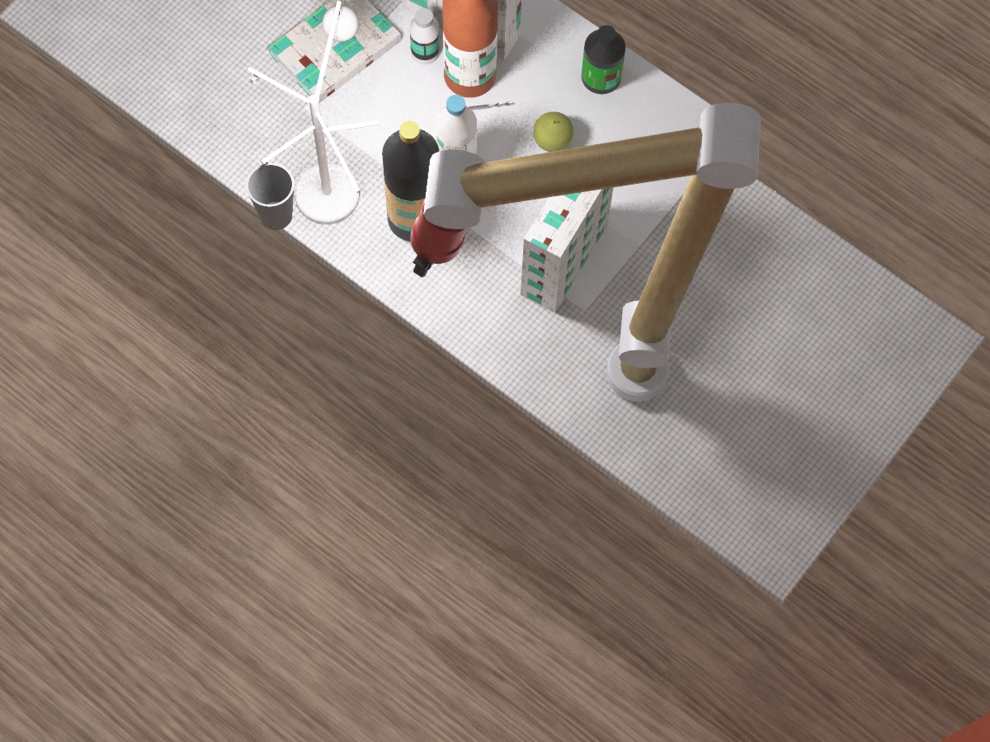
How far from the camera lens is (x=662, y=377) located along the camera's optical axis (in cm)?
333.9

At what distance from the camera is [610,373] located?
3341mm

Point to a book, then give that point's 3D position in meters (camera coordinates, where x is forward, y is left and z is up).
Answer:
(343, 57), at (3.543, 0.253, 0.524)

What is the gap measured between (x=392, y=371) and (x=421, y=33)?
2.712ft

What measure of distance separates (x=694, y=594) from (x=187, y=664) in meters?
0.942

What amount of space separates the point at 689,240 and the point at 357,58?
937 mm

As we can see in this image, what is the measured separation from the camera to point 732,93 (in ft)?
14.145

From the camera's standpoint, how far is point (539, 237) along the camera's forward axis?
10.552 ft

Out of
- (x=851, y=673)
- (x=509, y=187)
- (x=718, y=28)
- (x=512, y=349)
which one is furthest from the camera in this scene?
(x=718, y=28)

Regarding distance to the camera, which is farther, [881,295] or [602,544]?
[602,544]

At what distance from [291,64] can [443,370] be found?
2.593ft

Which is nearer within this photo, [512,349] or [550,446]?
[512,349]

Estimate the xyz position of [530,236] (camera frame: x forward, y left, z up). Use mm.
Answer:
(3217, -53, 204)

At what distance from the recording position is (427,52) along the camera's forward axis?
352.9 cm

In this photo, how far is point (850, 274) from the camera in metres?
3.443

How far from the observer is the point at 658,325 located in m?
3.107

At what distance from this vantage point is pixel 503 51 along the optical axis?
354.3 cm

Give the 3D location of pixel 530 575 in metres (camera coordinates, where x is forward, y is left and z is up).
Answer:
(3.949, -0.067, -0.380)
